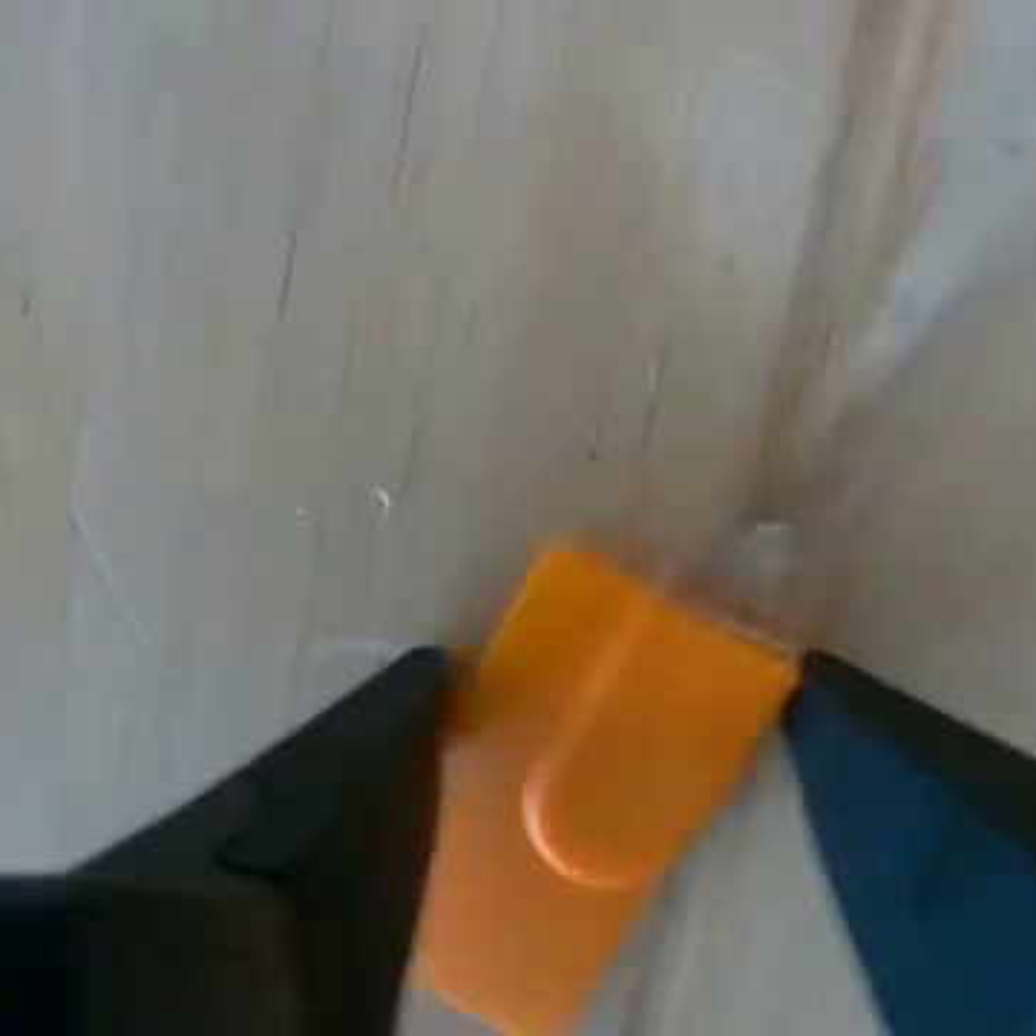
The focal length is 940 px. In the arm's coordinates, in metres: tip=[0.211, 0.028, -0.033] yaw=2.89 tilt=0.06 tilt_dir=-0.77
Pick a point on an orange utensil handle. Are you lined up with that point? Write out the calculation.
Orange utensil handle: pixel (600, 766)
Spot straight below the gripper: (621, 689)
Gap right in the picture: about -0.002 m
Gap up in the picture: about -0.005 m
Picture right, in the arm's axes = (cos(yaw), sin(yaw)) = (cos(2.89), sin(2.89)) = (-0.969, 0.249)
Picture up, in the arm's axes = (-sin(yaw), cos(yaw)) = (-0.249, -0.969)
Move = gap right * picture right + gap up * picture up = -0.002 * (-0.969, 0.249) + (-0.005) * (-0.249, -0.969) = (0.003, 0.004) m
Target = tip + move = (0.211, 0.028) + (0.003, 0.004) = (0.214, 0.032) m
Length of the move = sqrt(0.003^2 + 0.004^2) = 0.005 m
Lined up (within 0.02 m)? 0.005 < 0.02, so yes
